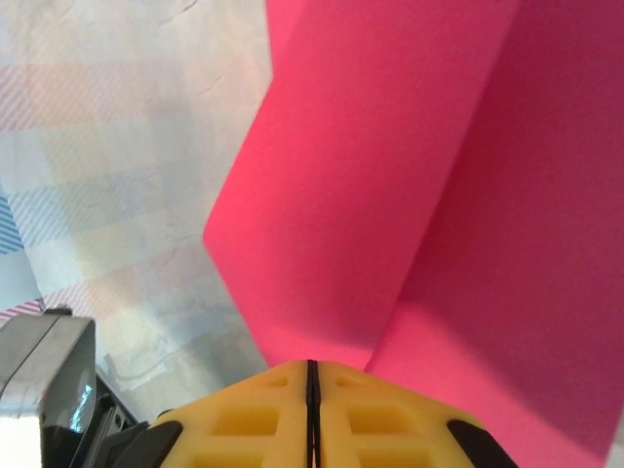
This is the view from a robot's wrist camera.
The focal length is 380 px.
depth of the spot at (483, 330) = 9.1cm.
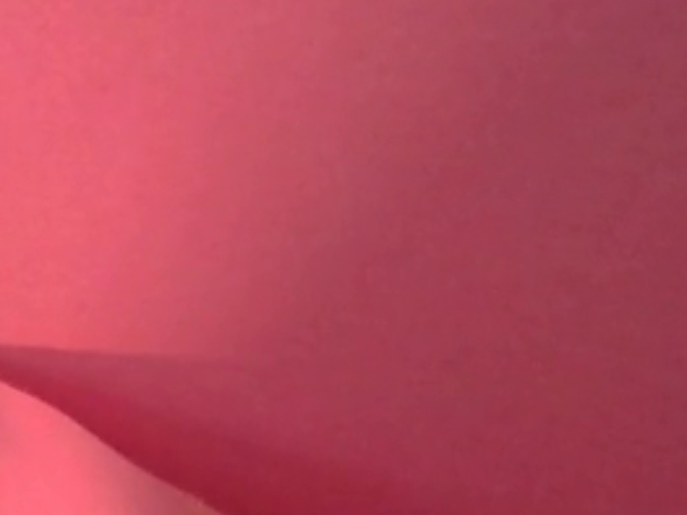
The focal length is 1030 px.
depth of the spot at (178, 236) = 6.8cm.
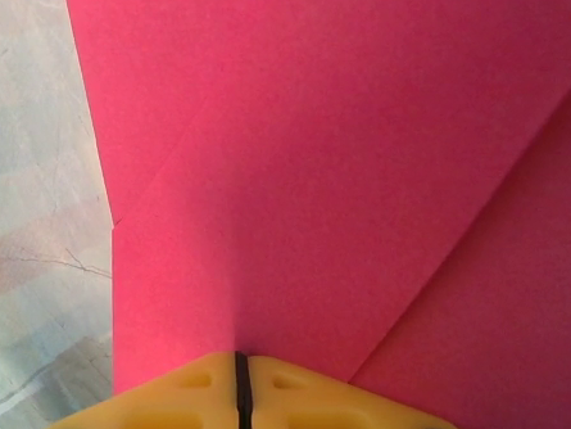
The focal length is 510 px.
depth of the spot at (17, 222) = 14.3cm.
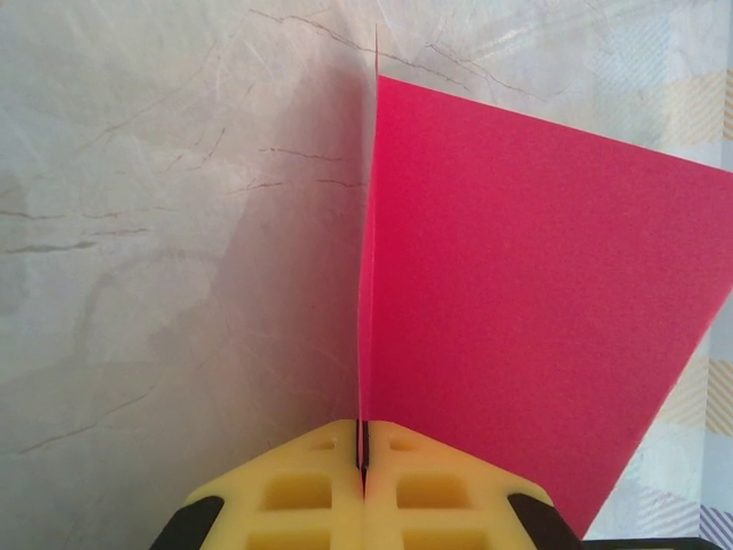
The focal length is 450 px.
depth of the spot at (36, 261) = 6.1cm.
